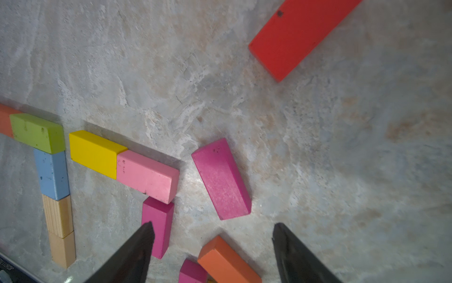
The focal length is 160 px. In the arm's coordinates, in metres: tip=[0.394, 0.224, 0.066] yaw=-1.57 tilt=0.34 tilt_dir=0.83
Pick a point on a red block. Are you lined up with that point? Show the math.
Red block: at (298, 34)
Where the gripper would land: (228, 196)
Error right in the picture ≈ 0.040 m
Error up in the picture ≈ 0.108 m
Picture right, in the arm's axes = (cos(yaw), sin(yaw)) = (cos(-1.57), sin(-1.57)) = (0.001, -1.000)
Picture up, in the arm's axes = (-sin(yaw), cos(yaw)) = (1.000, 0.001)
Move = error right × picture right + error up × picture up = 0.040 × (0.001, -1.000) + 0.108 × (1.000, 0.001) = (0.108, -0.040) m
Target = tip + move = (0.394, 0.224) + (0.108, -0.040) = (0.502, 0.184) m
Distance to move = √(0.108² + (-0.040)²) = 0.115 m
Lined up (within 0.02 m)? 0.115 ≥ 0.02, so no
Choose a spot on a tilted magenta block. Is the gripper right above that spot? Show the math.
Tilted magenta block: at (221, 178)
Where the gripper would land: (228, 196)
Error right in the picture ≈ -0.006 m
Error up in the picture ≈ 0.015 m
Picture right, in the arm's axes = (cos(yaw), sin(yaw)) = (cos(-1.57), sin(-1.57)) = (0.001, -1.000)
Picture up, in the arm's axes = (-sin(yaw), cos(yaw)) = (1.000, 0.001)
Move = error right × picture right + error up × picture up = -0.006 × (0.001, -1.000) + 0.015 × (1.000, 0.001) = (0.015, 0.006) m
Target = tip + move = (0.394, 0.224) + (0.015, 0.006) = (0.409, 0.230) m
Distance to move = √(0.015² + 0.006²) = 0.016 m
Lined up (within 0.02 m)? 0.016 < 0.02, so yes
